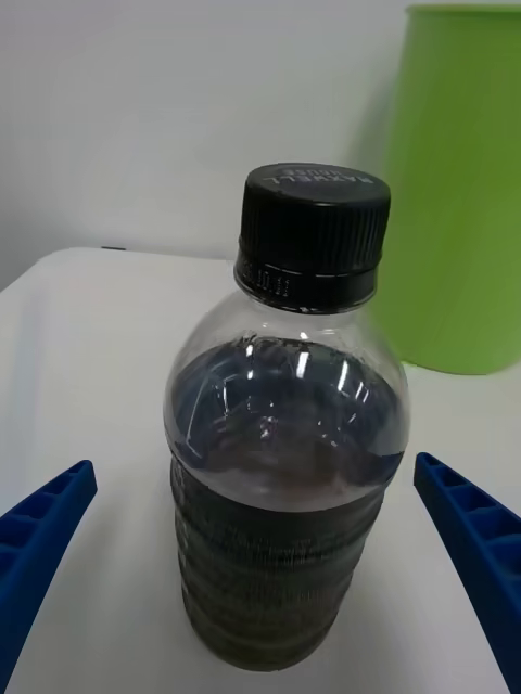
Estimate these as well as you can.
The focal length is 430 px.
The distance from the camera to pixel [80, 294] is 0.391m.
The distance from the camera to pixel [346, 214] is 0.077m.
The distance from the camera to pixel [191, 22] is 0.345m.
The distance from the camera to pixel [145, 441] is 0.252m.
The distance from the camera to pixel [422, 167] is 0.268m.
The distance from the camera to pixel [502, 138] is 0.233m.
